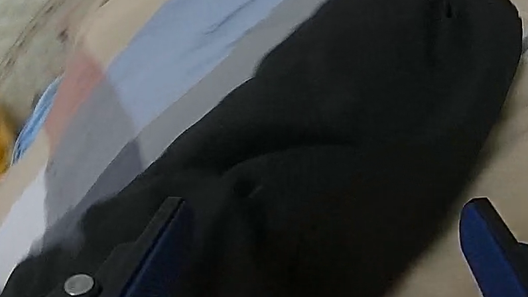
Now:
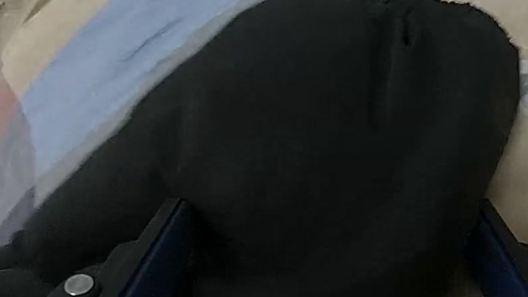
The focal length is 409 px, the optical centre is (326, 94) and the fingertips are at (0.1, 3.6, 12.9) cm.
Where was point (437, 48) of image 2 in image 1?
[469, 20]
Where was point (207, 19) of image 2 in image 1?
out of view
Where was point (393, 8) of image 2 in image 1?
out of view
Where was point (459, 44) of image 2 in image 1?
[483, 17]
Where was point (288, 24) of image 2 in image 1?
[367, 4]
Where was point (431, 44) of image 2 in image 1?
[465, 18]
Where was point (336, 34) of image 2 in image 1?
[402, 11]
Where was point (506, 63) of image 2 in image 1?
[514, 31]
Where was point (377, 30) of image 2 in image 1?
[430, 8]
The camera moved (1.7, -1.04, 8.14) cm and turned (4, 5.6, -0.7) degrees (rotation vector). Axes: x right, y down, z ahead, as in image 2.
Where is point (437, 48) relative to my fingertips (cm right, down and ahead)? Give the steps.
In image 1: (469, 20)
Lens distortion: too large to triangulate
Depth by eye ≈ 13.5 cm
Right of the camera ≈ 3.8 cm
Down from the camera ≈ -1.6 cm
From the fingertips = (right, down, depth) - fingertips = (3.8, -1.6, 13.5) - (0.1, 3.6, 12.9) = (3.7, -5.2, 0.6) cm
Between the fingers? no
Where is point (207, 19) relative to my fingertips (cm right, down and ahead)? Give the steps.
In image 1: out of view, so can't triangulate
Depth by eye ≈ 33.3 cm
Right of the camera ≈ -10.1 cm
Down from the camera ≈ -6.4 cm
From the fingertips = (right, down, depth) - fingertips = (-10.1, -6.4, 33.3) - (0.1, 3.6, 12.9) = (-10.2, -10.0, 20.4) cm
Between the fingers? no
